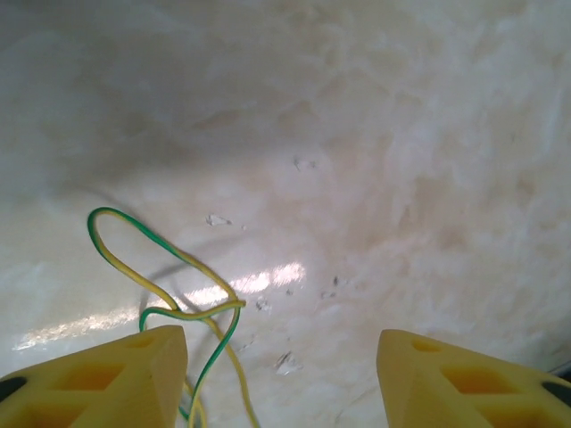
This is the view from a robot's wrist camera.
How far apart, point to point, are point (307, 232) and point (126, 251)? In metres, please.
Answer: 0.090
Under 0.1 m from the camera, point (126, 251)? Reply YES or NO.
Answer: NO.
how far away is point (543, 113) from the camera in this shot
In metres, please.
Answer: 0.234
